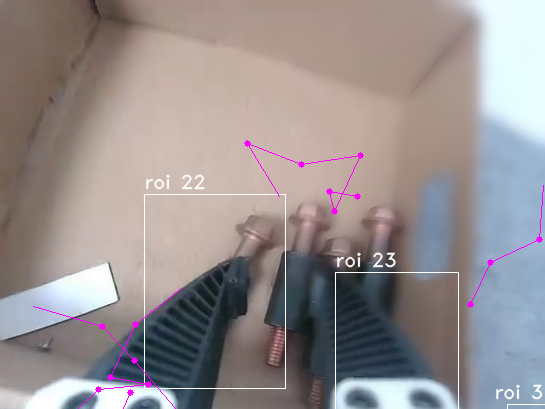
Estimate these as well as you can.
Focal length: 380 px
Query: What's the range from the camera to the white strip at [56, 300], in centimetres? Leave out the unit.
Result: 16.5
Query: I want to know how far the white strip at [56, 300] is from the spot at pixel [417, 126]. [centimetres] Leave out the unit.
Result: 19.0
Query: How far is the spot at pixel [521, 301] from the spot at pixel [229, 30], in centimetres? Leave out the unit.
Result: 21.4
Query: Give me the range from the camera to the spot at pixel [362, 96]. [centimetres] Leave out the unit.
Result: 22.3
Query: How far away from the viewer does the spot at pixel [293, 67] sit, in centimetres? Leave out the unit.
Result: 21.9
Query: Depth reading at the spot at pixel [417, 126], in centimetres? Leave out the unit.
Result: 20.1
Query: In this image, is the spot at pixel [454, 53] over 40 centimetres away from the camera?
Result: no
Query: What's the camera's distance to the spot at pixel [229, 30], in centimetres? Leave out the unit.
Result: 20.3
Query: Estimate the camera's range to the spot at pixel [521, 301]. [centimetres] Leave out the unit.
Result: 21.0
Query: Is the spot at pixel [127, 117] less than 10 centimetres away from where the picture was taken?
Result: no
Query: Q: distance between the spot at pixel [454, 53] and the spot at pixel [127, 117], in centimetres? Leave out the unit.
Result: 16.3
